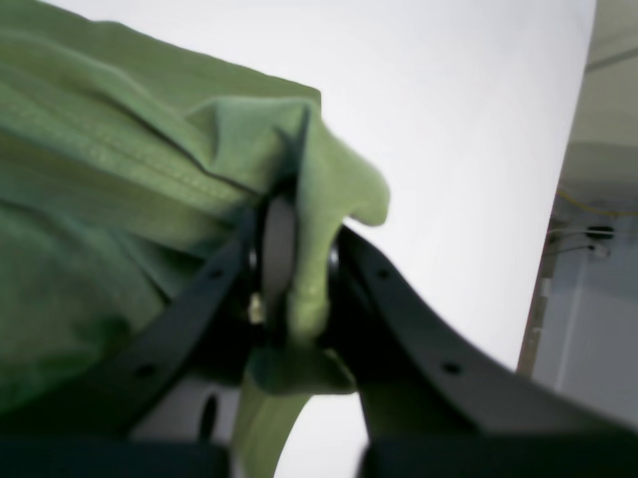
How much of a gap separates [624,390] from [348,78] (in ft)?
4.69

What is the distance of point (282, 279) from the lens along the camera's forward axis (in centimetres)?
9.5

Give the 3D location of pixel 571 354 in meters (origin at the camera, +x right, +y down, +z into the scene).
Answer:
(0.874, 0.400, 1.301)

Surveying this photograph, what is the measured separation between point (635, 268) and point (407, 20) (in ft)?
4.49

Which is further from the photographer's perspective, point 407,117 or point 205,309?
point 407,117

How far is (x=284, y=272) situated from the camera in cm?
9.5

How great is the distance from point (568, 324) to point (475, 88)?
1.36 metres

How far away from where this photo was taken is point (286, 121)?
0.11m

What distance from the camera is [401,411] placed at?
0.223 ft

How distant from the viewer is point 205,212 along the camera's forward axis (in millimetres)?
119

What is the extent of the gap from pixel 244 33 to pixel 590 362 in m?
1.51

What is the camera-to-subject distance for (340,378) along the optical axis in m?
0.10

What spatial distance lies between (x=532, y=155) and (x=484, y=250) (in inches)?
3.77

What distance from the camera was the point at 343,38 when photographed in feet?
0.79

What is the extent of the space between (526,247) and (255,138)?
28.1 cm

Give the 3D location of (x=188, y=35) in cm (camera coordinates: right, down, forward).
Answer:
(-7.2, -11.2, 19.7)

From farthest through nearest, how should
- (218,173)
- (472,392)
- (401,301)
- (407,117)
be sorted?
(407,117), (218,173), (401,301), (472,392)

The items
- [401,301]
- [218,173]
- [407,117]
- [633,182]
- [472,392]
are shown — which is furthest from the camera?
[633,182]

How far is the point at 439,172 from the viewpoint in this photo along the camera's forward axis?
273mm

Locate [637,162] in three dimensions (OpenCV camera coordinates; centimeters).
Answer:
(81.9, -19.7, 97.3)

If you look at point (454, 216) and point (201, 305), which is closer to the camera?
point (201, 305)

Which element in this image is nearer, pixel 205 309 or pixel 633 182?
pixel 205 309

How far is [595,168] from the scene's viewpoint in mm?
1066
